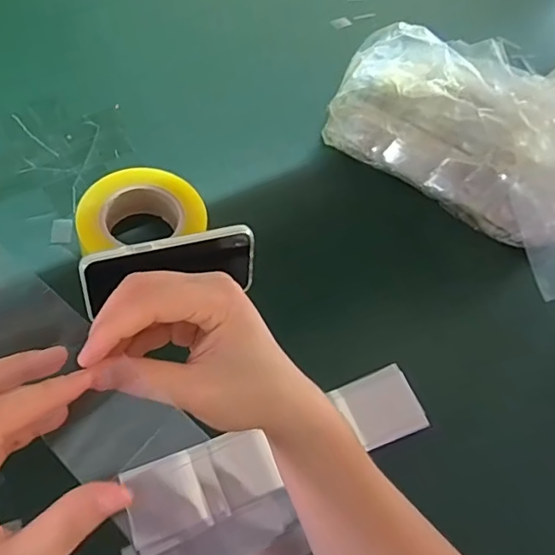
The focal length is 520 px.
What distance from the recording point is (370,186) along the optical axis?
0.759m

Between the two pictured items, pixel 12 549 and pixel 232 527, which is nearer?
pixel 12 549

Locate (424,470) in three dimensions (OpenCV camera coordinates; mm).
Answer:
(205, 279, 822)

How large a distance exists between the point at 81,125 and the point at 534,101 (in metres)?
0.552

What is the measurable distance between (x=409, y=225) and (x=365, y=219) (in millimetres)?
71

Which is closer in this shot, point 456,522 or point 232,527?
point 232,527

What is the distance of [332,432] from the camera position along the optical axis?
29.3 cm

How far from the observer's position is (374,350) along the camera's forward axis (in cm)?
85.0

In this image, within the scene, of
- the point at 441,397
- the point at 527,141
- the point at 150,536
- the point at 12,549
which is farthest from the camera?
the point at 441,397

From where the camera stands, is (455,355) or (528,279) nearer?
(528,279)

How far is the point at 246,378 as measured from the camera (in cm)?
26.3

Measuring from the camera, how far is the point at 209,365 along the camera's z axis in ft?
0.846

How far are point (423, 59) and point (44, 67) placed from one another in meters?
0.601

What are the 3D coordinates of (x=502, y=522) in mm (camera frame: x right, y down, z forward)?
(289, 322, 771)

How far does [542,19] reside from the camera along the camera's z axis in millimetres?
1212

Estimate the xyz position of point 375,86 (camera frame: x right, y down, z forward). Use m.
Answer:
(0.115, -0.235, 0.658)

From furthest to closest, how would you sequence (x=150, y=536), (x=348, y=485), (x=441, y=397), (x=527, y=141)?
(x=441, y=397), (x=527, y=141), (x=150, y=536), (x=348, y=485)

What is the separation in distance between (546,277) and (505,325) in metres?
0.105

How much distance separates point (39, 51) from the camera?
0.816 m

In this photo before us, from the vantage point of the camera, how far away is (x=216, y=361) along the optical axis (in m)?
0.258

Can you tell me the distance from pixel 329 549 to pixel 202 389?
0.154m

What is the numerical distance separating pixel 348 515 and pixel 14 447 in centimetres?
18.8

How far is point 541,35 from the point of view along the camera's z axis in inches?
48.12
